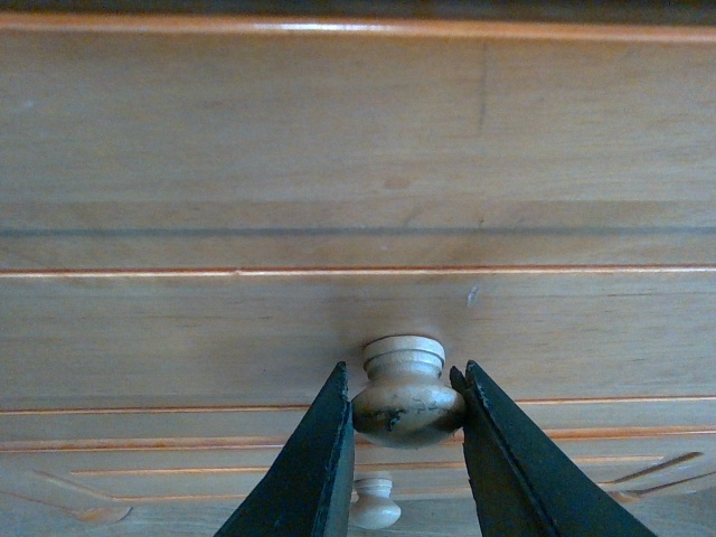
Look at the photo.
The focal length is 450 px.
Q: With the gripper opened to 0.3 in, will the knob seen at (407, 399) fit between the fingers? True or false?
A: false
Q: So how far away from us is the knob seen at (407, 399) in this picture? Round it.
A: 0.08 m
